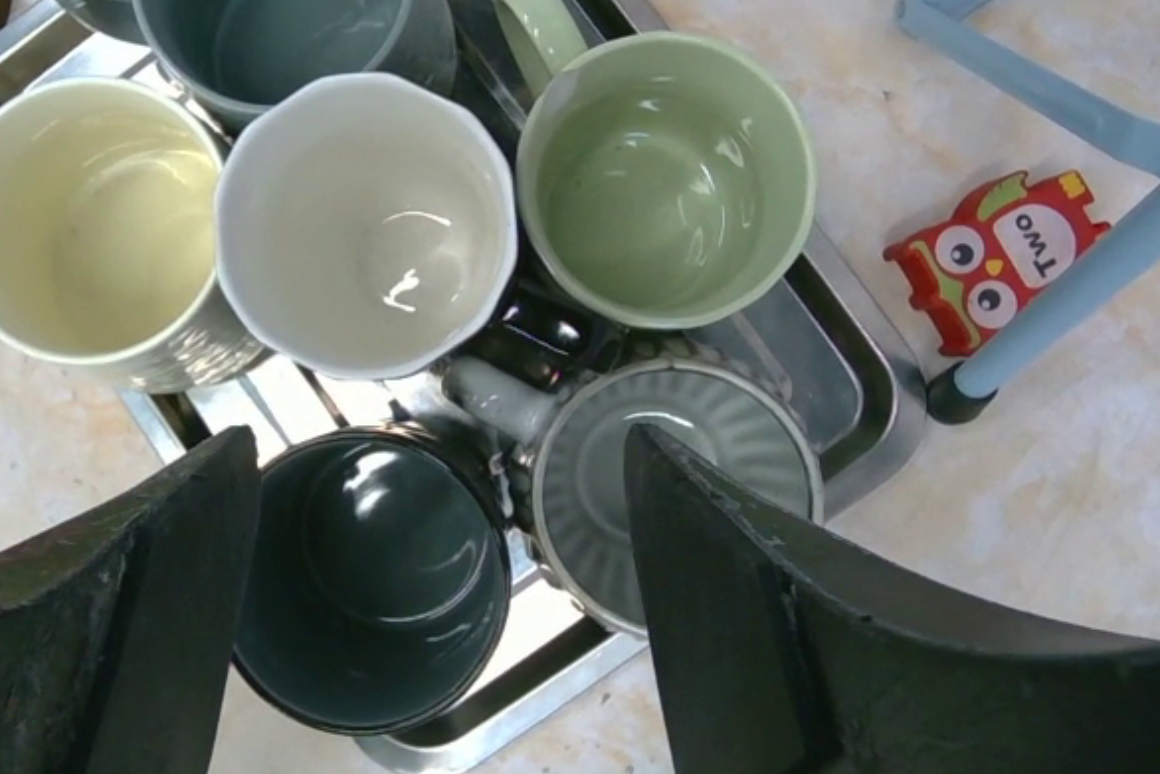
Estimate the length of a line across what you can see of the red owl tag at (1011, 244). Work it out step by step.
Physical size ≈ 7.2 cm
Edges: (916, 309), (1089, 193)
Size in the image = sqrt((1089 - 916)^2 + (309 - 193)^2) = 208 px
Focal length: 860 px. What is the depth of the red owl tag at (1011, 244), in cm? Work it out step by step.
Distance from the camera = focal length * physical size / size in the image = 860 * 7.2 / 208 = 29.8 cm
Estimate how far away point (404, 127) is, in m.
0.252
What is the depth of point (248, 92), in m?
0.345
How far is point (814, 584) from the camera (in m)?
0.081
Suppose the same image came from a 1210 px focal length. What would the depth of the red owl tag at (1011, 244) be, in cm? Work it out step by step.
Distance from the camera = focal length * physical size / size in the image = 1210 * 7.2 / 208 = 41.9 cm
